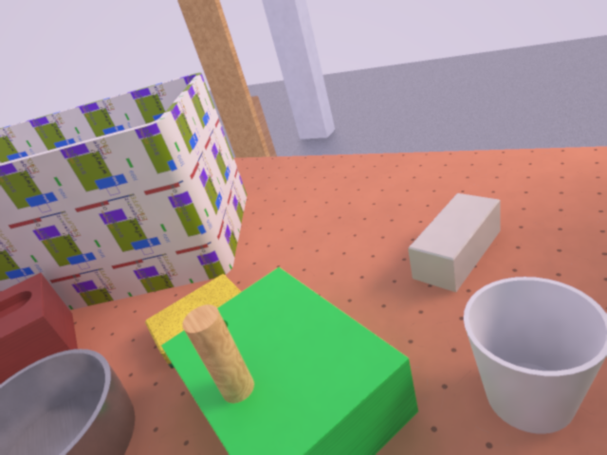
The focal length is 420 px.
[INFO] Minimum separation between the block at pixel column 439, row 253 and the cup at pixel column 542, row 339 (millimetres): 79
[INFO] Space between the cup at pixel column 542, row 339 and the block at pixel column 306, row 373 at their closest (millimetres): 40
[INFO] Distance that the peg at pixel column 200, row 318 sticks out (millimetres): 70
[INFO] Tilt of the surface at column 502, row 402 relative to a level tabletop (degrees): 81
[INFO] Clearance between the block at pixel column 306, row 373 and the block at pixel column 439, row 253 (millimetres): 107
